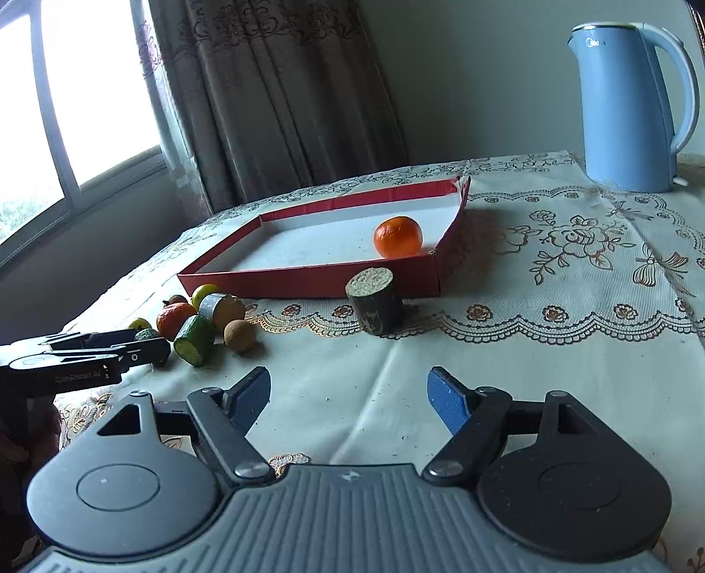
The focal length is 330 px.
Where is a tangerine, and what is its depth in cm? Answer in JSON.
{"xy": [397, 237], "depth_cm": 27.4}
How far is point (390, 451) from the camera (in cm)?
14.2
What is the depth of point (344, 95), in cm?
114.1
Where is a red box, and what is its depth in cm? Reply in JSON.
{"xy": [299, 251], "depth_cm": 39.7}
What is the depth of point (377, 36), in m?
1.063
